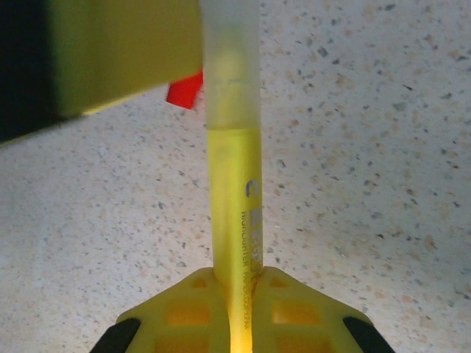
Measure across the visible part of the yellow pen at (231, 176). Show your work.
Actual size ≈ 1.3 cm
Endpoints: (209, 177), (260, 175)
Size in the image = √((260 - 209)² + (177 - 175)²) = 51 px
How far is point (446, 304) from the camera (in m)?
0.102
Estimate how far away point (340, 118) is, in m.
0.121
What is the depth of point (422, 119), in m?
0.106
